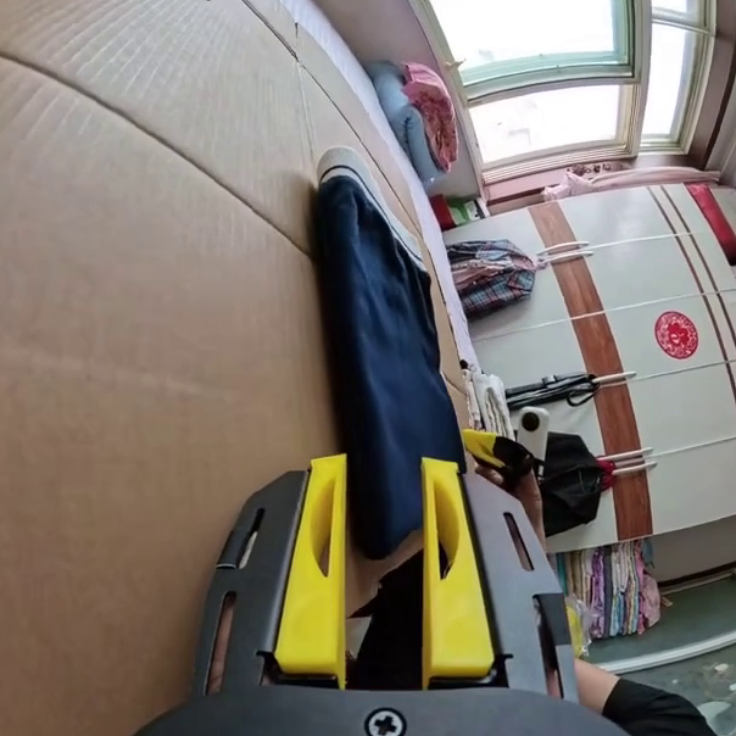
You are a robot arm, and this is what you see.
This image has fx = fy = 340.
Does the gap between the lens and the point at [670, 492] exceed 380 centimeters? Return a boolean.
False
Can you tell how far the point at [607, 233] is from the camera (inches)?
Around 106.4 inches
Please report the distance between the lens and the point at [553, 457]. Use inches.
Around 89.5 inches
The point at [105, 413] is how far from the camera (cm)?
Around 12.5 centimeters
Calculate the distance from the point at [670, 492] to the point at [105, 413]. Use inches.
Around 125.9 inches
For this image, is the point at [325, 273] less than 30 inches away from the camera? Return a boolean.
True
